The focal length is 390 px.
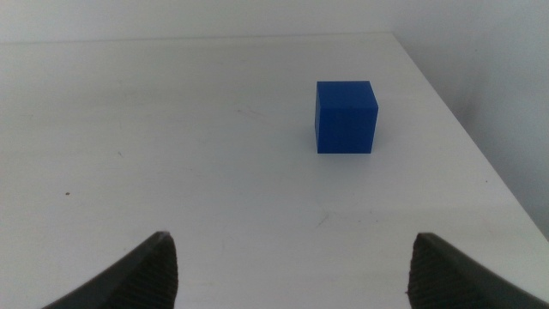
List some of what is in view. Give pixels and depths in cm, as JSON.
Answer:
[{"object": "blue cube", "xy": [345, 116], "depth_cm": 34.5}]

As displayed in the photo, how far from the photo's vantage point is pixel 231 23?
594 mm

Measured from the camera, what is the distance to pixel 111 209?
31.8cm

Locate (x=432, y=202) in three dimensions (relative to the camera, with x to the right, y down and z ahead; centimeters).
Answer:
(12.9, 3.9, 31.7)

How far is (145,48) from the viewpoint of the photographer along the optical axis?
0.574 m

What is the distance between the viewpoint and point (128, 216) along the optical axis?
31.1cm

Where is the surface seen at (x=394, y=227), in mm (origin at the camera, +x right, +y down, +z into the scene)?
(91, 57, 297)

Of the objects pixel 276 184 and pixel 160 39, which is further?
pixel 160 39

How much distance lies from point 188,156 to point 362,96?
173mm

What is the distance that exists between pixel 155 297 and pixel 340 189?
249 mm

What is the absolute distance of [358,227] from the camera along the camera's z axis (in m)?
0.298

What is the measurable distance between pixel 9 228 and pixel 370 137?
0.309m

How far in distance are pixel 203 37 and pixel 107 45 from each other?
0.142 meters

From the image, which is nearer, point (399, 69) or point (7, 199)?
point (7, 199)

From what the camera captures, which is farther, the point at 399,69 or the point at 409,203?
the point at 399,69

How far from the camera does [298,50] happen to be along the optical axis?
22.26 inches

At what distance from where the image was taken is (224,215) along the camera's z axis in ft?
1.017

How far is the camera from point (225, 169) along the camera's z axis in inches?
13.97
